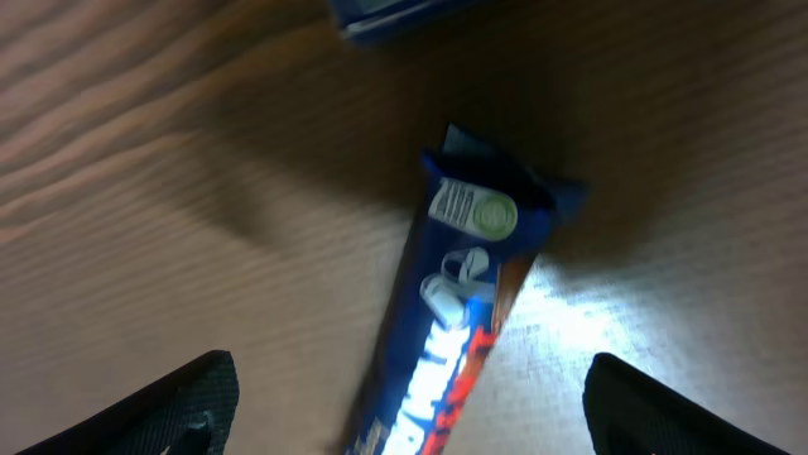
Along the tool axis, the blue packet @ x=495, y=209 sits beyond the tool tip by 0.012m.
The alignment correction needed for the blue packet @ x=495, y=209 in the end effector's frame is 0.020m to the right and 0.036m up.
